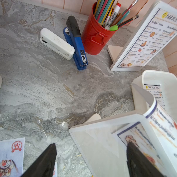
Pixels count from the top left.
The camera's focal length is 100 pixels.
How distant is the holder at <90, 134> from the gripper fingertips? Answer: Around 117 millimeters, I'd say.
